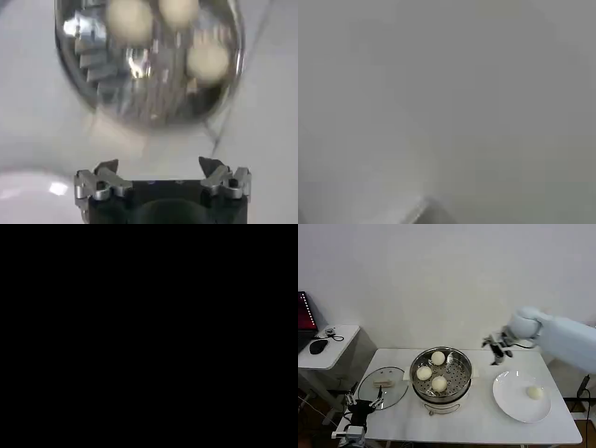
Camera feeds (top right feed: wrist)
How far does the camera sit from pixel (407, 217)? 28.0 inches
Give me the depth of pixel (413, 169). 30.3 inches
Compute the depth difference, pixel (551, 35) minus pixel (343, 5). -4.2 inches
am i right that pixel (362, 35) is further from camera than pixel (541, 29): yes
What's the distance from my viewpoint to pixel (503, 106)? 27.5 inches
